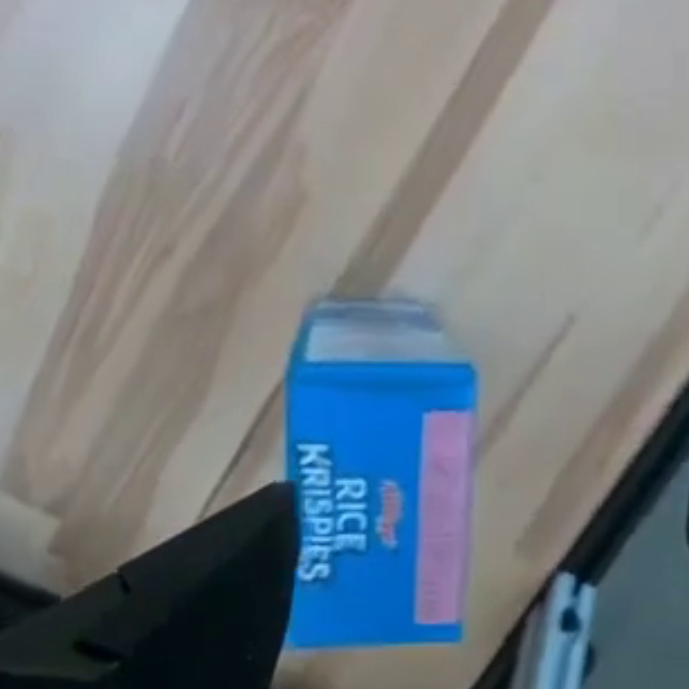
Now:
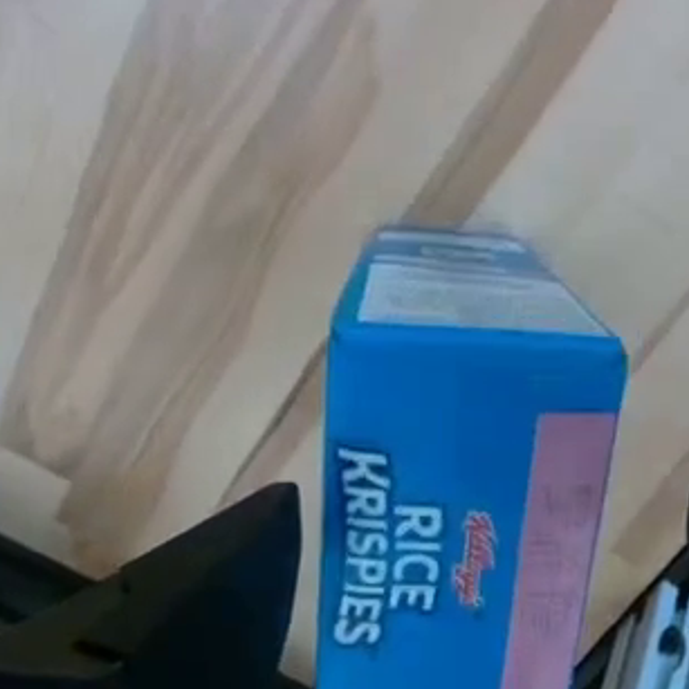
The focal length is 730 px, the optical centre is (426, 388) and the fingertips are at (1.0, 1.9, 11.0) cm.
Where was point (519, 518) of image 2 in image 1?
[417, 484]
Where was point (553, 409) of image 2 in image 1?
[434, 409]
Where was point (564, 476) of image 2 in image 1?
[444, 453]
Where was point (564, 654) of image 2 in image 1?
[454, 578]
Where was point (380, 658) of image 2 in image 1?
[331, 589]
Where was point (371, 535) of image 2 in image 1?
[321, 500]
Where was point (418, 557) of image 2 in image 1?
[352, 514]
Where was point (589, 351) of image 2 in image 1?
[454, 372]
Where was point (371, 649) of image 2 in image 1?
[324, 582]
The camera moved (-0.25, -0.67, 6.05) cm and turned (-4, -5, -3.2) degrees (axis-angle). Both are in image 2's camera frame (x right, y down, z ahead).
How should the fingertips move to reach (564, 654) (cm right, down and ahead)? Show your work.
In image 1: (454, 578)
Lens distortion: small
With the camera's turn undone = (454, 578) rotated by (4, 5, 3.2) degrees = (508, 529)
Parallax in y = 529 - 654 = -125 px
Pixels from centre = 529 - 388 = 141 px
Depth = (focal length * move down - pixels from centre * move ahead) / parallax = (730 * (-0.67) - 141 * 6.05) / (-125) = (-489.1 - 853.05) / (-125) = -1342.15 / (-125) = 10.7 cm
Right of the camera = (x - centre x) * depth / focal length = (564 - 426) * 10.7 / 730 = 2.0 cm
Down from the camera = (y - centre y) * depth / focal length = (654 - 388) * 10.7 / 730 = 3.9 cm
From the fingertips = (right, down, depth) - fingertips = (2.0, 3.9, 10.7) - (1.0, 1.9, 11.0) = (1.0, 2.0, -0.3) cm
Between the fingers? no
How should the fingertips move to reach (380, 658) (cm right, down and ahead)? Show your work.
In image 1: (331, 589)
Lens distortion: small
With the camera's turn undone = (331, 589) rotated by (4, 5, 3.2) degrees = (387, 530)
Parallax in y = 530 - 658 = -128 px
Pixels from centre = 530 - 388 = 142 px
Depth = (focal length * move down - pixels from centre * move ahead) / parallax = (730 * (-0.67) - 142 * 6.05) / (-128) = (-489.1 - 859.1) / (-128) = -1348.2 / (-128) = 10.5 cm
Right of the camera = (x - centre x) * depth / focal length = (380 - 426) * 10.5 / 730 = -0.7 cm
Down from the camera = (y - centre y) * depth / focal length = (658 - 388) * 10.5 / 730 = 3.9 cm
From the fingertips = (right, down, depth) - fingertips = (-0.7, 3.9, 10.5) - (1.0, 1.9, 11.0) = (-1.7, 2.0, -0.5) cm
Between the fingers? maybe
